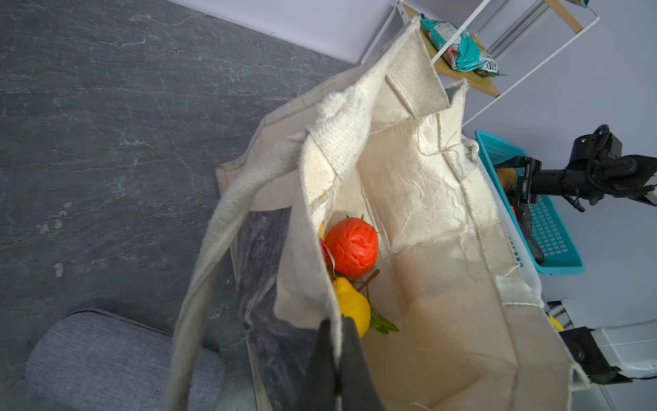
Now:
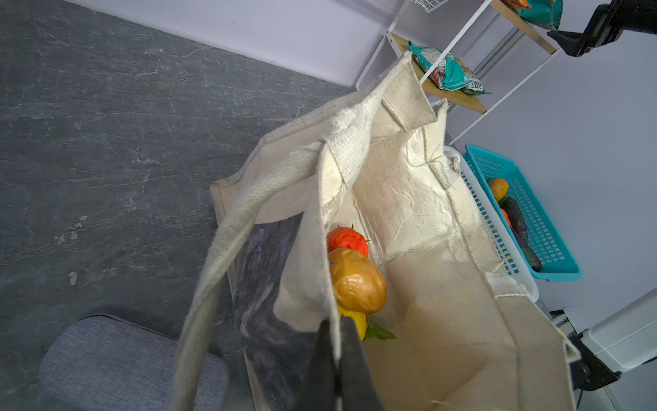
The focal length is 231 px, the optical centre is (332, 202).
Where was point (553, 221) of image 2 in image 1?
[559, 213]
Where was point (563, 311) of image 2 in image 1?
[560, 302]
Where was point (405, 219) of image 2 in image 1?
[412, 213]
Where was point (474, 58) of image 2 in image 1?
[490, 35]
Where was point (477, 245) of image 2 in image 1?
[492, 244]
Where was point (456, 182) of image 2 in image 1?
[472, 174]
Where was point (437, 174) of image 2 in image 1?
[451, 164]
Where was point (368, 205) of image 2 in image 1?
[372, 196]
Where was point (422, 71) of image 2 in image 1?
[435, 49]
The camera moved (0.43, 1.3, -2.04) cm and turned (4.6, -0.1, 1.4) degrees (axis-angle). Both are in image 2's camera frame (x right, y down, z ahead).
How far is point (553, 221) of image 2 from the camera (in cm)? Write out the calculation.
Match in image 1: (559, 213)
Lens distortion: small
Corrected for the turn = (559, 213) rotated by (-4.6, 0.1, -1.4) degrees = (562, 226)
Disparity in x = 562 − 553 = 9 px, too small to triangulate
Estimated depth ≈ 66.9 cm
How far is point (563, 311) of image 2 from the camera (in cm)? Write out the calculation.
Match in image 1: (560, 302)
Lens distortion: small
Corrected for the turn = (560, 302) rotated by (-4.6, 0.1, -1.4) degrees = (572, 319)
Disparity in x = 572 − 563 = 9 px, too small to triangulate
Estimated depth ≈ 65.4 cm
